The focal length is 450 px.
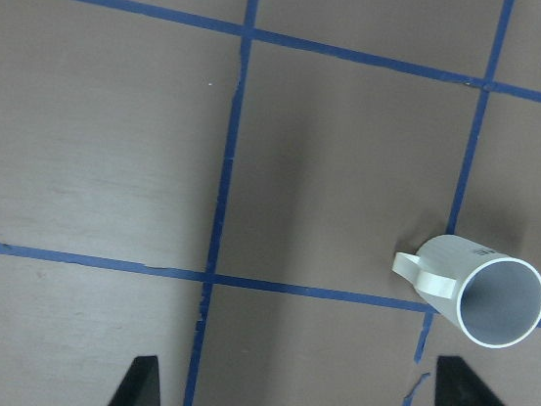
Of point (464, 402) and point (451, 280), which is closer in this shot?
point (464, 402)

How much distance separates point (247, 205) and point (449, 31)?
0.261m

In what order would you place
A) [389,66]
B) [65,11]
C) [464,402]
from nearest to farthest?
[464,402]
[65,11]
[389,66]

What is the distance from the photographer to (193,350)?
466mm

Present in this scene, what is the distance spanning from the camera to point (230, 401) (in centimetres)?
48.2

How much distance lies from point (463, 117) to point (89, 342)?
439mm

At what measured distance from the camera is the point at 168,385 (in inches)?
18.45

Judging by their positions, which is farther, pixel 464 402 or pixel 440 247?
pixel 440 247

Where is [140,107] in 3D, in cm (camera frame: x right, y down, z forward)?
(-12.1, -8.9, 41.8)

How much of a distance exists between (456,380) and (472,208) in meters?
0.389

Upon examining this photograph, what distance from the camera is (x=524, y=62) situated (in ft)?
1.523

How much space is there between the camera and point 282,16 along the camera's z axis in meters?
0.423

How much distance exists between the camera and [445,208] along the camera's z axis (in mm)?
480

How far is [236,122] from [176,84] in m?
0.065

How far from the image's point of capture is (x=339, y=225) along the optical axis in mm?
466

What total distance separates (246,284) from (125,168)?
0.165 m

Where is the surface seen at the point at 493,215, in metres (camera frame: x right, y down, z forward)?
(0.237, 0.014, 0.489)

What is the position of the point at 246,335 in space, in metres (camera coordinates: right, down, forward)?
(-0.026, 0.137, 0.471)

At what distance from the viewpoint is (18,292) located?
0.430m

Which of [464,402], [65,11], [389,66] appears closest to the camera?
[464,402]

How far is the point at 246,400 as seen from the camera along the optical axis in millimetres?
484

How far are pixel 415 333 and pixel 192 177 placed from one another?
0.965ft

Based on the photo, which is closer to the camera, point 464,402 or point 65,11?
point 464,402
